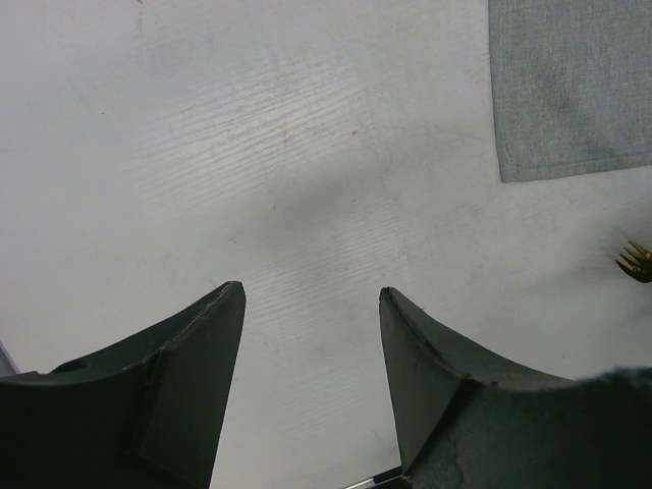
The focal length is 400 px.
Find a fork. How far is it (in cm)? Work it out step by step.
Position in the image: (639, 260)
Opposite edges: (630, 276), (646, 249)
Apparent size = √((646 - 630)² + (276 - 249)²) = 31 px
Physical size ≈ 2.4 cm
Depth = focal length × physical size / apparent size = 400 × 2.4 / 31 = 31.0 cm
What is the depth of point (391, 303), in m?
0.125
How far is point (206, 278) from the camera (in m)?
0.286
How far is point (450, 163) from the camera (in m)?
0.281
